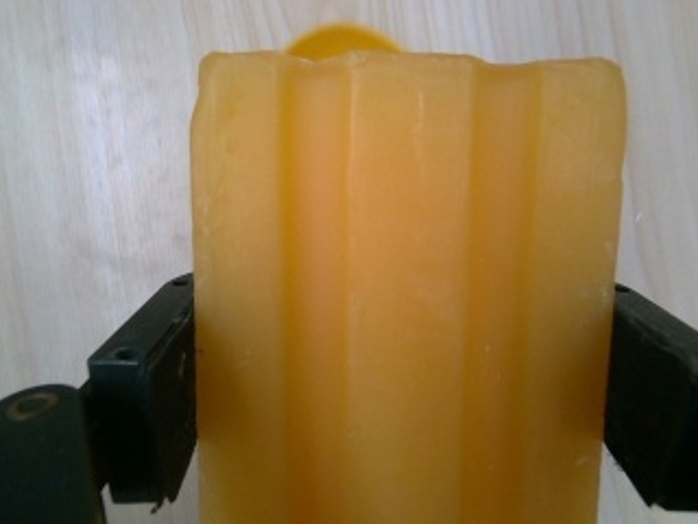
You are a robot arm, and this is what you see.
depth from camera for the ribbed orange block @ x=406, y=287
Give it in cm. Roughly is fine.
7 cm
Please tell me the depth of point x=504, y=256 as seen from the camera. Give it in cm. Roughly is fine.
7 cm
Where along the depth axis is point x=435, y=424, counting from the camera? Give it in cm. Roughly is fine.
7 cm
how far away is point x=347, y=254 from the camera in this shot
Give it in cm. Roughly is fine.
7 cm
Are the camera and point x=295, y=363 separated by more than 17 cm?
nope
